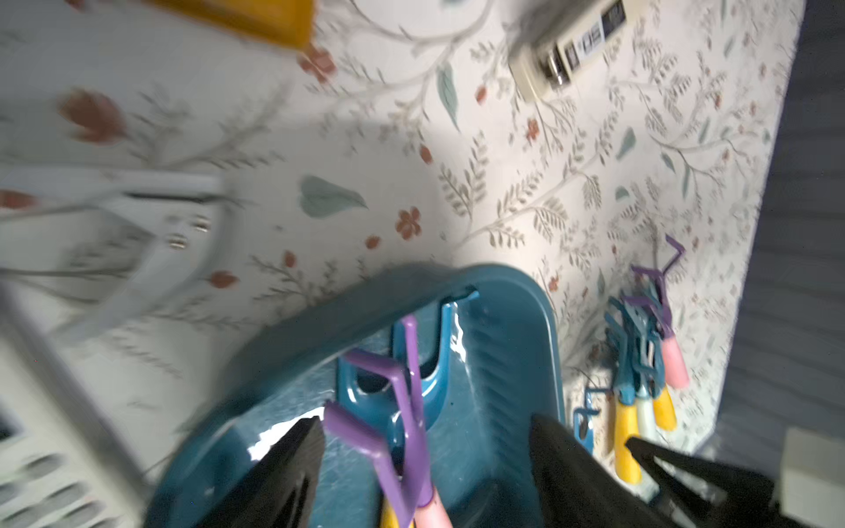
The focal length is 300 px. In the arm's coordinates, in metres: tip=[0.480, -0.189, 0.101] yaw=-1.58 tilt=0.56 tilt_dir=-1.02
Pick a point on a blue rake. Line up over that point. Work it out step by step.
Blue rake: at (441, 366)
Where the gripper would land: (363, 349)
Offset right in the picture ≈ 0.053 m
Offset up in the picture ≈ -0.028 m
Picture right, in the arm's axes = (cos(yaw), sin(yaw)) = (cos(-1.58), sin(-1.58)) = (-0.009, -1.000)
Picture up, in the arm's axes = (-sin(yaw), cos(yaw)) = (1.000, -0.009)
Move = offset right × picture right + offset up × picture up = 0.053 × (-0.009, -1.000) + (-0.028) × (1.000, -0.009) = (-0.028, -0.053) m
Goal = tip + move = (0.480, -0.189) + (-0.028, -0.053) = (0.452, -0.242) m
Length of the move = √((-0.028)² + (-0.053)²) = 0.060 m
Lined up before the move (within 0.02 m)? 0.060 ≥ 0.02, so no
